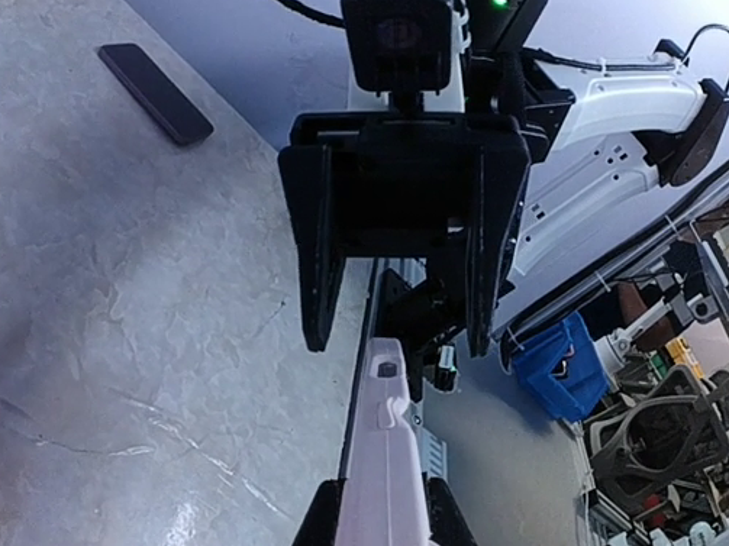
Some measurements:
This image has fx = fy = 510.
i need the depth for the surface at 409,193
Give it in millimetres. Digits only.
221

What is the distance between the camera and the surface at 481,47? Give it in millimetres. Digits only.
259

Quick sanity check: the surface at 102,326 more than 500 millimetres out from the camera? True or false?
false

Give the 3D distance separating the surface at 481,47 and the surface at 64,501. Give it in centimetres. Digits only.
32.8

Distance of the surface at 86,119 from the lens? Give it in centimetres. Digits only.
38.3

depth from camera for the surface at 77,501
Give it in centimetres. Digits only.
21.7

